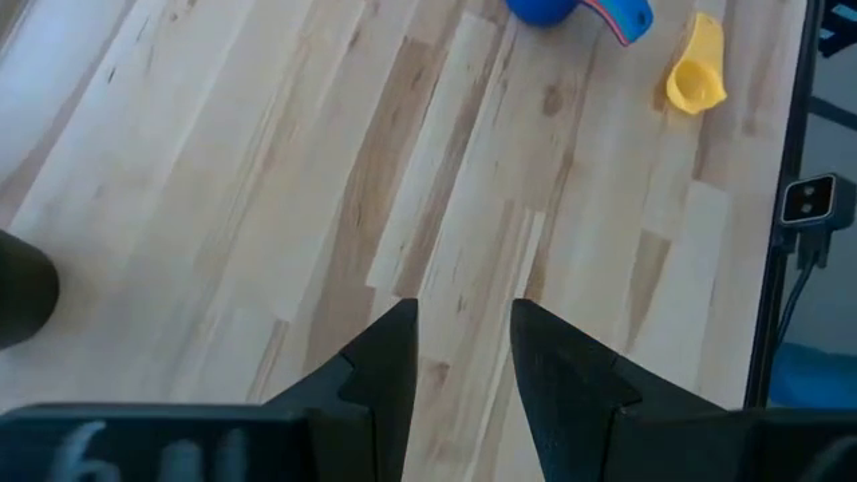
Input: How far would the fingers have to move in a straight line to touch the black pot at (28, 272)? Reply in plain English.
Output: 33.4 cm away.
